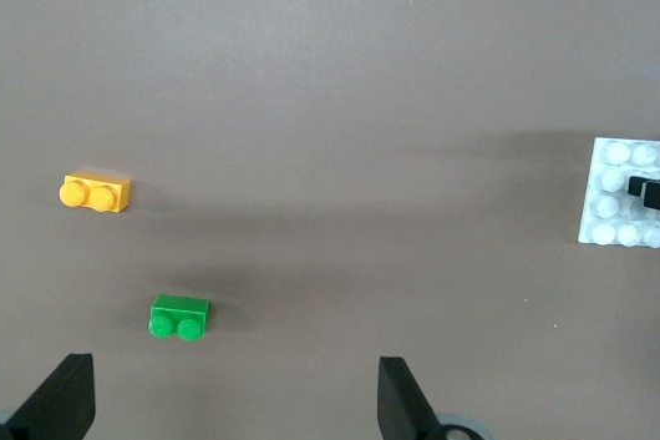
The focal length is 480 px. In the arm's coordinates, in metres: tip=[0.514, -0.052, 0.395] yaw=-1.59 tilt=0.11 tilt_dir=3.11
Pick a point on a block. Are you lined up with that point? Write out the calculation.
Block: pixel (96, 192)
Going straight down, the gripper lands at: (260, 170)
Offset right in the image: about -0.174 m
Offset up in the image: about -0.010 m
Image right, in the arm's axes = (cos(yaw), sin(yaw)) = (cos(-1.59), sin(-1.59)) = (-0.019, -1.000)
Image up, in the arm's axes = (-sin(yaw), cos(yaw)) = (1.000, -0.019)
Move = offset right * image right + offset up * image up = -0.174 * (-0.019, -1.000) + (-0.010) * (1.000, -0.019) = (-0.007, 0.174) m
New position = tip + move = (0.514, -0.052) + (-0.007, 0.174) = (0.507, 0.122) m
Distance to move = sqrt((-0.007)^2 + 0.174^2) = 0.174 m
Lined up (within 0.02 m)? 0.174 >= 0.02, so no
